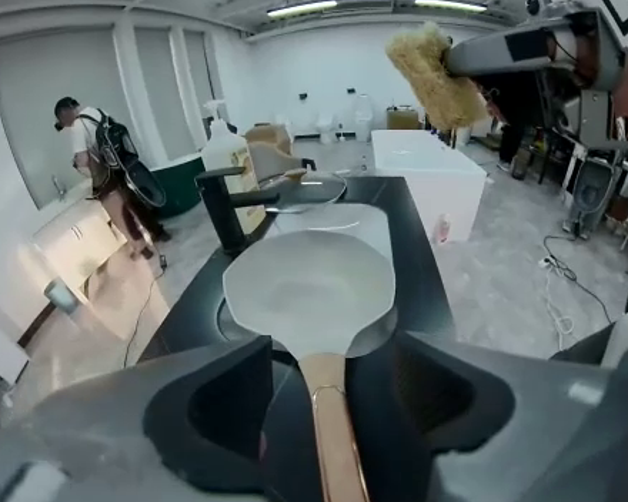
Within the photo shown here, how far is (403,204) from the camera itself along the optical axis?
54.8 cm

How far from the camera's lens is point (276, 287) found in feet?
1.36

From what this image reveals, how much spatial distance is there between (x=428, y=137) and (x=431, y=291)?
2.23 meters

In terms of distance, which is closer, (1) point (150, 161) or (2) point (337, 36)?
(1) point (150, 161)

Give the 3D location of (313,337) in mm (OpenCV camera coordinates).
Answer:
(-2, 128, 312)

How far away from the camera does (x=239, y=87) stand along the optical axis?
3.37 metres

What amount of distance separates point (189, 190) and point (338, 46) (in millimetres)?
3783

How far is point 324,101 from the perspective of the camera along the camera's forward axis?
3.85 m

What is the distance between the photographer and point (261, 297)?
389 mm

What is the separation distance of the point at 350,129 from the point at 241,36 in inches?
118.47

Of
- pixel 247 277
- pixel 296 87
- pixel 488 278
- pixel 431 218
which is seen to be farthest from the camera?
pixel 296 87

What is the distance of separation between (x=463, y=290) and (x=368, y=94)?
4.17 meters

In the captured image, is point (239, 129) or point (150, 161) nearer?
point (150, 161)

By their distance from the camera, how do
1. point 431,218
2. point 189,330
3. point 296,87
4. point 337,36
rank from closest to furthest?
1. point 189,330
2. point 431,218
3. point 337,36
4. point 296,87

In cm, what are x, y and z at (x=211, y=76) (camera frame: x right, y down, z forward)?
(-185.1, -301.0, 287.1)

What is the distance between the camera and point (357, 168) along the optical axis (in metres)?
2.82

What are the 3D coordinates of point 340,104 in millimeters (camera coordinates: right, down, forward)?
(527, -3031, 3828)

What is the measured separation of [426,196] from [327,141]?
340.0cm

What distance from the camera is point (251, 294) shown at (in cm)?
38.4

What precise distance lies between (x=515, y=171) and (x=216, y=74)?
491.4cm

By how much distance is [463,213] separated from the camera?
128.3 centimetres

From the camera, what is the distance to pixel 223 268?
43.6 centimetres

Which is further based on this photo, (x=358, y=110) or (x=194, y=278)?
(x=358, y=110)
